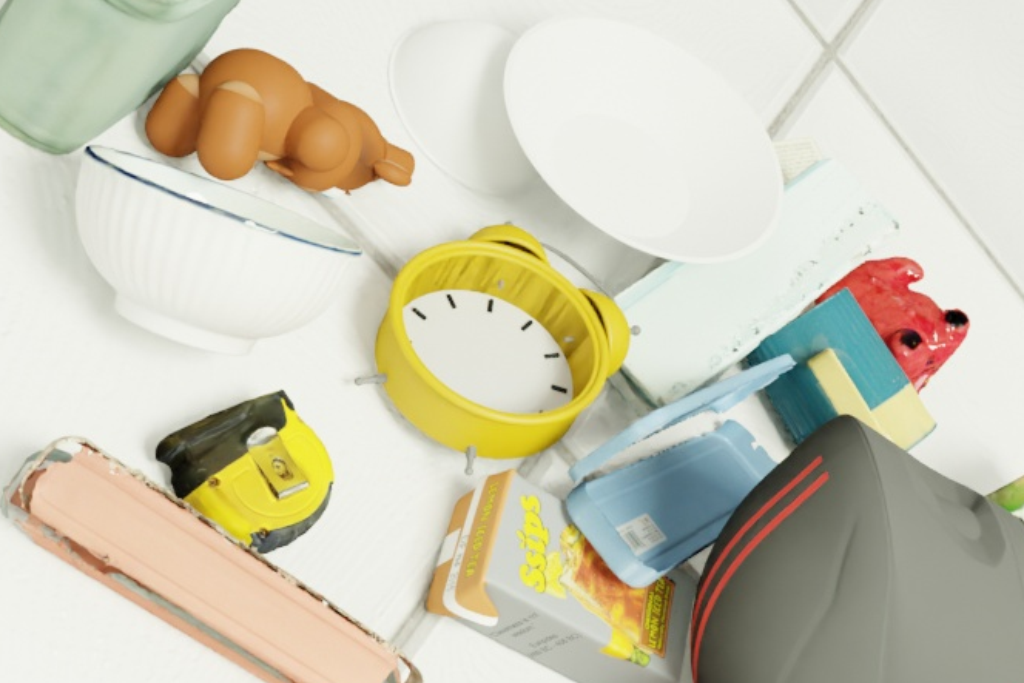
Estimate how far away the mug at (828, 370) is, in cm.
87.8
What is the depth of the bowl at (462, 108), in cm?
80.2
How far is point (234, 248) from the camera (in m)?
0.58
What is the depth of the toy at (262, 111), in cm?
68.6
